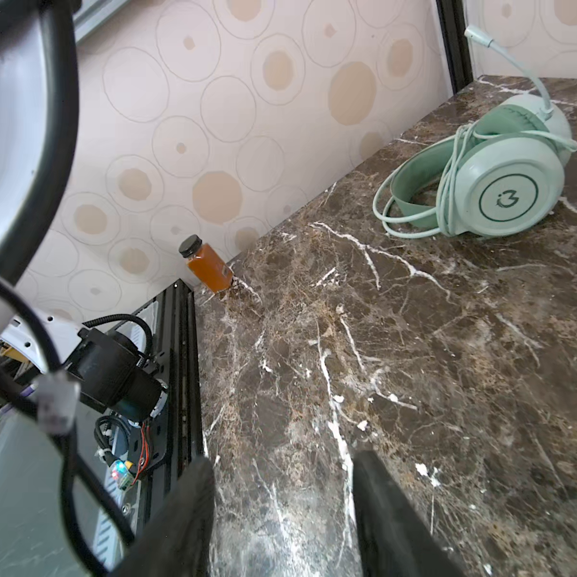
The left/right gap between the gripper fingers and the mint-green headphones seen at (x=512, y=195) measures 24 cm right.
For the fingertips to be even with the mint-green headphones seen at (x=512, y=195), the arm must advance 27 cm.
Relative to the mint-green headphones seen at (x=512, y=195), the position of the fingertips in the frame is lower.
